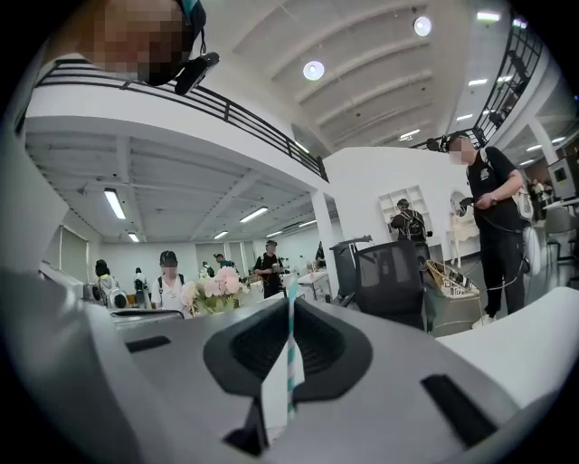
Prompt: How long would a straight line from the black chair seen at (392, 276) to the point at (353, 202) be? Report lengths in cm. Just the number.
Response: 295.5

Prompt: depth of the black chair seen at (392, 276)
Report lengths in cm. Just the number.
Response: 82.2

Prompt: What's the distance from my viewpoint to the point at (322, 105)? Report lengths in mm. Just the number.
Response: 4238

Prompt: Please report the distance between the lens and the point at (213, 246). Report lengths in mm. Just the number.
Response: 6346

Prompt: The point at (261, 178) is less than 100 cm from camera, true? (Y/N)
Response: N.

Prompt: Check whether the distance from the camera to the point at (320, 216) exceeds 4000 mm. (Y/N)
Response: N.

